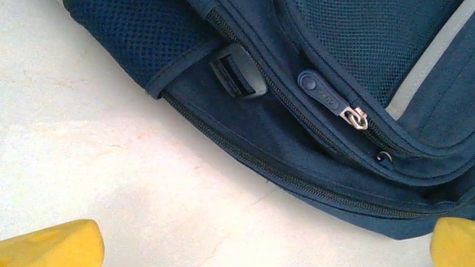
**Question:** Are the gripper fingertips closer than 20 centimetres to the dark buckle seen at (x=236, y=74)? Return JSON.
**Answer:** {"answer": true}

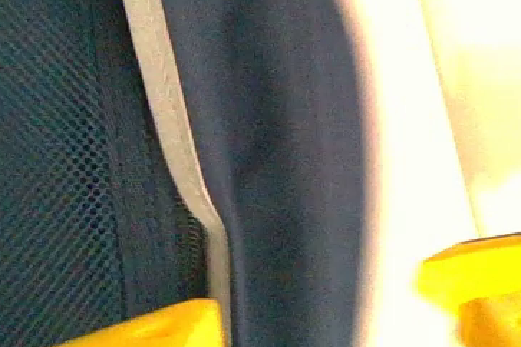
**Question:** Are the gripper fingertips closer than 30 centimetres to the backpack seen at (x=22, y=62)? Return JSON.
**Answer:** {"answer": true}

